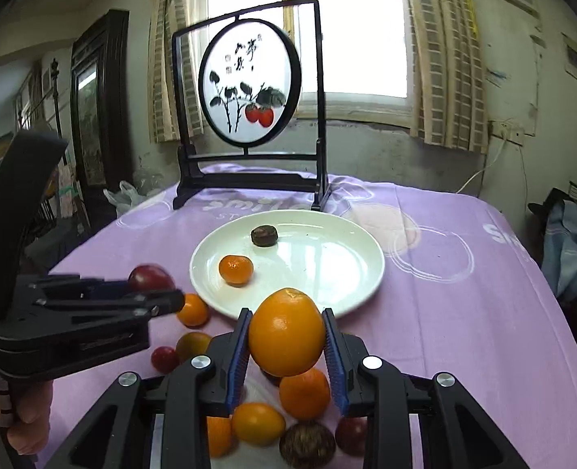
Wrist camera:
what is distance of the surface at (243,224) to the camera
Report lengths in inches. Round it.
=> 16
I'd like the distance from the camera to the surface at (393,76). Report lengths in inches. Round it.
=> 35
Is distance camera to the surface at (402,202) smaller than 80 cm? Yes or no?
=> yes
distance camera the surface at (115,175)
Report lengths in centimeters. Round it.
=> 128
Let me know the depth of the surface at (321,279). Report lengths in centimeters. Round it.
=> 31
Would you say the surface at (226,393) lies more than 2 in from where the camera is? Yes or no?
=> yes
